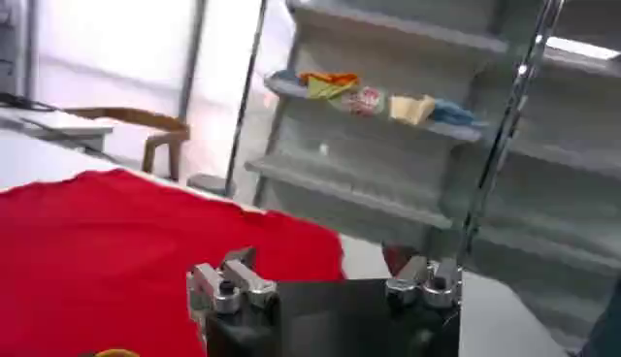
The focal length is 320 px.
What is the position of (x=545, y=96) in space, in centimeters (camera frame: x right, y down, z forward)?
(92.4, -35.2, 127.0)

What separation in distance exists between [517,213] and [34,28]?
3.223m

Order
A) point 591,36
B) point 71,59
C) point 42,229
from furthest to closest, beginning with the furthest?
point 71,59
point 591,36
point 42,229

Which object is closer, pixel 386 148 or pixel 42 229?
pixel 42 229

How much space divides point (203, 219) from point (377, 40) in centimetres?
124.9

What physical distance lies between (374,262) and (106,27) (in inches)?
95.34

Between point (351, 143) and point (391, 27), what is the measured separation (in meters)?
0.576

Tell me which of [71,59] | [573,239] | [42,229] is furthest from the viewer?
[71,59]

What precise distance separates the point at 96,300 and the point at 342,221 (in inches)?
56.60

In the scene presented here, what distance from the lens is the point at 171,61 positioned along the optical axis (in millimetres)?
2035

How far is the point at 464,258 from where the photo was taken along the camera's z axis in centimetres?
118.1

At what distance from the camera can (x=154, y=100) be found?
2.112 meters

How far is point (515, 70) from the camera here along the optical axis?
1082mm

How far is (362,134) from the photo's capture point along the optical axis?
64.27 inches

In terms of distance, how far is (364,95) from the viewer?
49.66 inches

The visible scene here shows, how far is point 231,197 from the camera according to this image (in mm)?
1383

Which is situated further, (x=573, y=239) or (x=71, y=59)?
(x=71, y=59)

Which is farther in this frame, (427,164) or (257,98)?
(427,164)

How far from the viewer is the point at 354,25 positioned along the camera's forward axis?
4.442ft

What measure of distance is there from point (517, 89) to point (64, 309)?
1258 millimetres

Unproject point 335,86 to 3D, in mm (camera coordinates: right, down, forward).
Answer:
(82, -383, 1259)

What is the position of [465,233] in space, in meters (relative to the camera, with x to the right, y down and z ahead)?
(0.550, 0.177, 1.167)

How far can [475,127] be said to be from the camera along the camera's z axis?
125.9 centimetres
